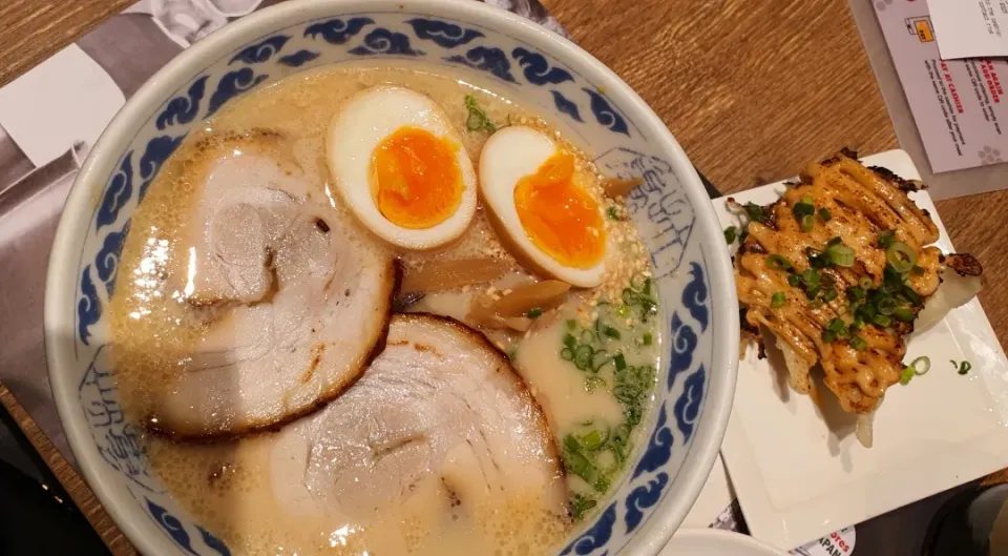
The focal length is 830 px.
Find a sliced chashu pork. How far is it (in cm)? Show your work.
Location: (422, 432)
Opposite edges: (273, 459), (540, 413)
Size in the image = sqrt((540 - 273)^2 + (459 - 413)^2) = 271 px
Actual size ≈ 8.5 cm
Distance = focal length * actual size / size in the image = 830 * 8.5 / 271 = 26.0 cm
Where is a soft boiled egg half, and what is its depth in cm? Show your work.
Location: (401, 168)
Opposite edges: (355, 97), (452, 240)
Size in the image = sqrt((452 - 355)^2 + (240 - 97)^2) = 173 px
Actual size ≈ 5.5 cm
Distance = focal length * actual size / size in the image = 830 * 5.5 / 173 = 26.4 cm
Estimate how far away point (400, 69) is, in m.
0.28
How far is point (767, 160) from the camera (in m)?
0.33
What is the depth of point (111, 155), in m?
0.22
